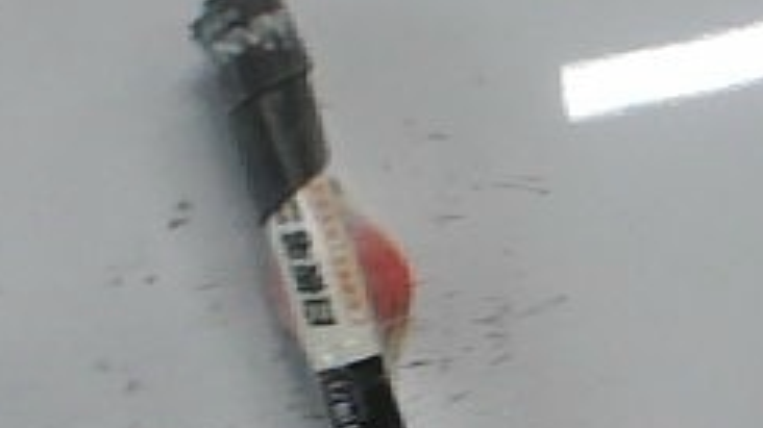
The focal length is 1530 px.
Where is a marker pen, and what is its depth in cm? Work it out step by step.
Pixel: (242, 29)
Endpoints: (293, 317), (367, 291)
Apparent size = sqrt((367 - 293)^2 + (317 - 291)^2) = 78 px
Physical size ≈ 1.6 cm
Distance from the camera = focal length * physical size / apparent size = 1530 * 1.6 / 78 = 31.4 cm
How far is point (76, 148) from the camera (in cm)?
33.6
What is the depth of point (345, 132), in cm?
33.9
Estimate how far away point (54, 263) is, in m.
0.338
